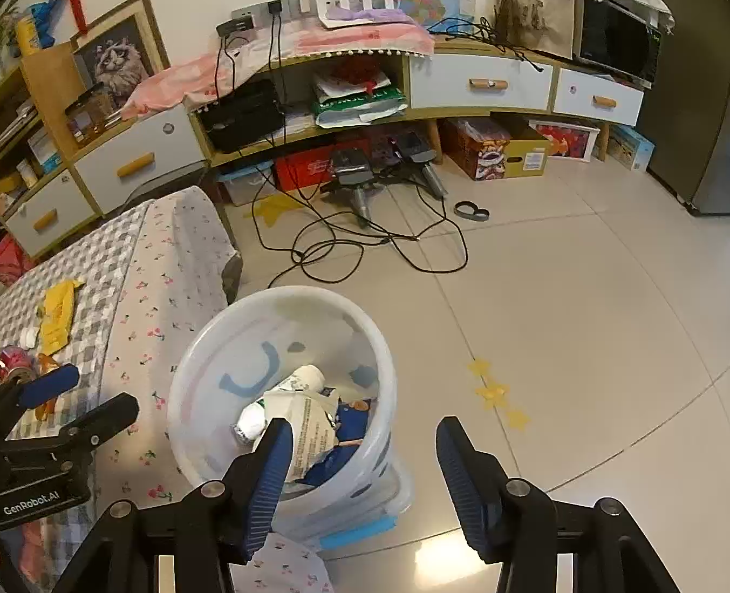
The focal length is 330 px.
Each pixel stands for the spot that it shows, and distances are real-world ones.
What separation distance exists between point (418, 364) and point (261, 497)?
0.496 m

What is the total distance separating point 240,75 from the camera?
0.609 m

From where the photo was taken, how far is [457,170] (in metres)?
0.943

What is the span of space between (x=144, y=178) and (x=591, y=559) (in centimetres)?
99.3

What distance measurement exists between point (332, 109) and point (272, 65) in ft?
0.628

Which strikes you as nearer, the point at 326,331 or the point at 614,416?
the point at 326,331

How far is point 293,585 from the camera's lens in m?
0.218

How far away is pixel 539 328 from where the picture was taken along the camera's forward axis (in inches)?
22.47

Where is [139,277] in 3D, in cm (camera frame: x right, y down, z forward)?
(-25.9, -3.0, 32.1)

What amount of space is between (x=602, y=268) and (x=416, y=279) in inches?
18.54

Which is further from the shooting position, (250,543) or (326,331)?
(326,331)

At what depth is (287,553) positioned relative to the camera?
0.261m

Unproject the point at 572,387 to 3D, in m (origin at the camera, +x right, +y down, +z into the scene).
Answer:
(0.368, 0.148, 0.488)

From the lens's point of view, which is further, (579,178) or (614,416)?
(579,178)

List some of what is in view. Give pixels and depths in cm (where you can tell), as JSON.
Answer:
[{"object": "wrapper", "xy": [309, 420], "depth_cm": 28.3}, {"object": "floor", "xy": [579, 312], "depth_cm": 58.6}, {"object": "bin", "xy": [201, 366], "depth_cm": 26.2}, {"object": "bench", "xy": [147, 285], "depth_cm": 31.0}, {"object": "yellow packet", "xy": [55, 312]}]

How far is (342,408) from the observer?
1.007 ft

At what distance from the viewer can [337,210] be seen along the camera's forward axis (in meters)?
0.852

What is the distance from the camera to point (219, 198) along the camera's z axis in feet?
2.162
